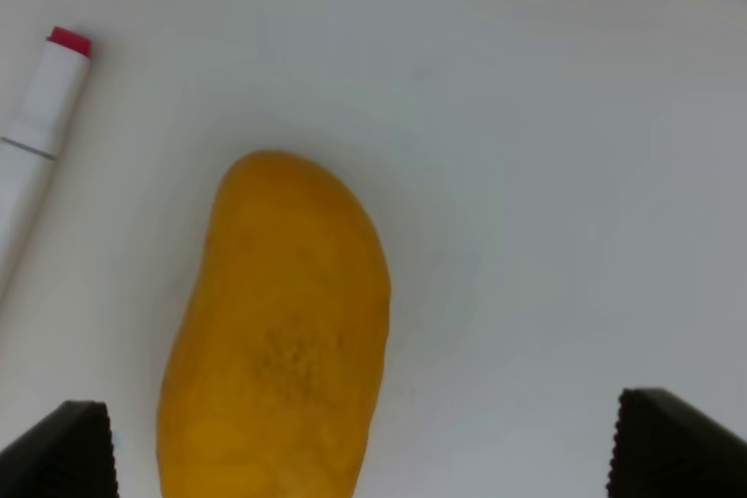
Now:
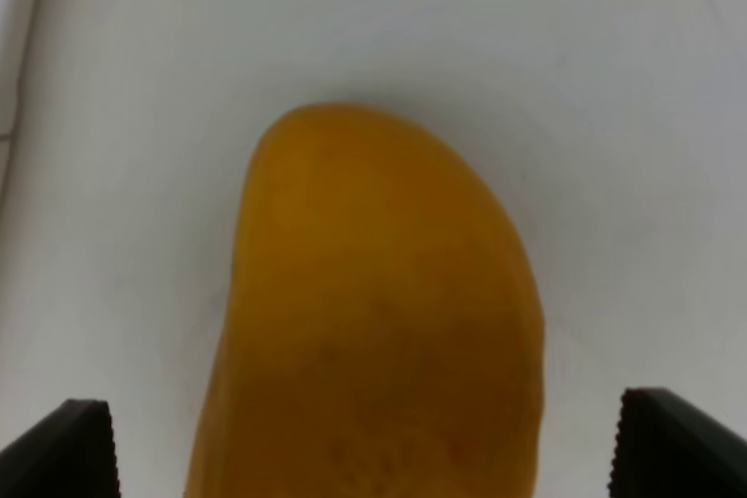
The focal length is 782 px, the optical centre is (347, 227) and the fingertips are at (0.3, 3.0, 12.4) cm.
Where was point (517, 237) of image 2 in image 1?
[376, 233]
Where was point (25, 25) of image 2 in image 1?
[80, 89]
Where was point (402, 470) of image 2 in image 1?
[310, 347]
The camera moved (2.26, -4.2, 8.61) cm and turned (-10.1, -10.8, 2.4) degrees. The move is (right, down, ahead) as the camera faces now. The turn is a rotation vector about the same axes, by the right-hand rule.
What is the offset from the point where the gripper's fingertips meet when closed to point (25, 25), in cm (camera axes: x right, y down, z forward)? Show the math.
In image 1: (80, 89)
Lens distortion: small
With the camera's turn undone = (80, 89) rotated by (10.1, 10.8, -2.4) degrees = (220, -41)
Shift in x = 220 − 25 = 195 px
Pixels from centre = 220 − 347 = -127 px
Depth = (focal length × move right − pixels from centre × move ahead) ÷ shift = (782 × 2.26 − (-127) × 8.61) ÷ 195 = (1767.32 − (-1093.47)) ÷ 195 = 2860.79 ÷ 195 = 14.7 cm
Right of the camera = (x − centre x) × depth ÷ focal length = (25 − 347) × 14.7 ÷ 782 = -6.1 cm
Down from the camera = (y − centre y) × depth ÷ focal length = (25 − 227) × 14.7 ÷ 782 = -3.8 cm
From the fingertips = (right, down, depth) − fingertips = (-6.1, -3.8, 14.7) − (0.3, 3.0, 12.4) = (-6.4, -6.8, 2.3) cm
Is that point where the fingertips would close? no
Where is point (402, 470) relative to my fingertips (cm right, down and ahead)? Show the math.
In image 1: (310, 347)
Lens distortion: small
With the camera's turn undone = (310, 347) rotated by (10.1, 10.8, -2.4) degrees = (460, 207)
Shift in y = 207 − 470 = -263 px
Pixels from centre = 207 − 227 = -20 px
Depth = (focal length × move down − pixels from centre × move ahead) ÷ shift = (782 × (-4.2) − (-20) × 8.61) ÷ (-263) = (-3284.4 − (-172.2)) ÷ (-263) = -3112.2 ÷ (-263) = 11.8 cm
Right of the camera = (x − centre x) × depth ÷ focal length = (402 − 347) × 11.8 ÷ 782 = 0.8 cm
Down from the camera = (y − centre y) × depth ÷ focal length = (470 − 227) × 11.8 ÷ 782 = 3.7 cm
From the fingertips = (right, down, depth) − fingertips = (0.8, 3.7, 11.8) − (0.3, 3.0, 12.4) = (0.5, 0.7, -0.6) cm
Is that point where the fingertips would close? yes
